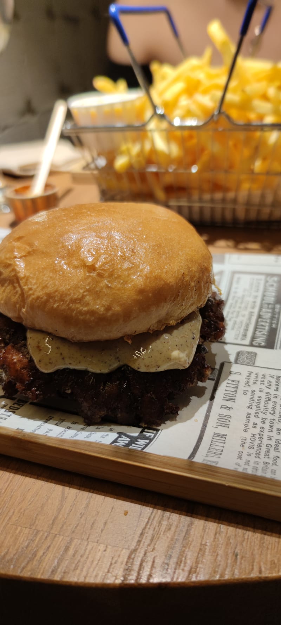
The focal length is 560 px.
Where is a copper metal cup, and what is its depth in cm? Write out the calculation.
Position in the image: (29, 202)
Endpoints: (8, 204), (58, 197)
Size in the image = √((58 − 8)² + (204 − 197)²) = 50 px
Real size ≈ 5.1 cm
Distance = focal length × real size ÷ size in the image = 560 × 5.1 ÷ 50 = 57.1 cm
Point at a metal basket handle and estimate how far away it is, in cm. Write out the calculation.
Position in the image: (126, 42)
Endpoints: (134, 7), (160, 114)
Size in the image = √((160 − 134)² + (114 − 7)²) = 110 px
Real size ≈ 8.9 cm
Distance = focal length × real size ÷ size in the image = 560 × 8.9 ÷ 110 = 45.3 cm
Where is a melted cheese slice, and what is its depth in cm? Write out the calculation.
Position in the image: (119, 350)
Endpoints: (31, 355), (196, 343)
Size in the image = √((196 − 31)² + (355 − 343)²) = 165 px
Real size ≈ 9.6 cm
Distance = focal length × real size ÷ size in the image = 560 × 9.6 ÷ 165 = 32.6 cm
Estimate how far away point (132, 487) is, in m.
0.297
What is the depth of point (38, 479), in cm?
30.3
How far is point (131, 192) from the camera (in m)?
0.554
